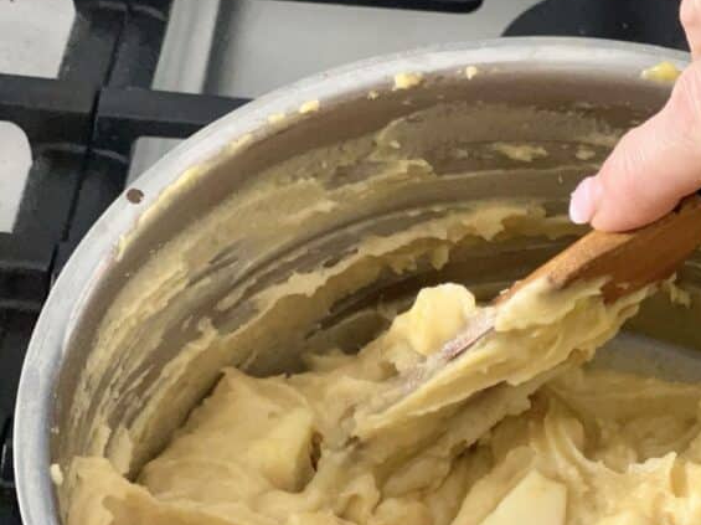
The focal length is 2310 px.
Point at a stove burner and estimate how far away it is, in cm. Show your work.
Pixel: (606, 16)
Endpoints: (517, 16), (678, 17)
Apparent size = sqrt((678 - 517)^2 + (17 - 16)^2) = 161 px
Real size ≈ 4.1 cm
Distance = focal length * real size / apparent size = 2310 * 4.1 / 161 = 58.8 cm
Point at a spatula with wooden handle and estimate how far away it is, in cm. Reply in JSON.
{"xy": [666, 232], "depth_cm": 49.9}
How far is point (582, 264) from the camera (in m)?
0.503
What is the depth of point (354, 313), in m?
0.576
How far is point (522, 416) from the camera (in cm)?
55.1
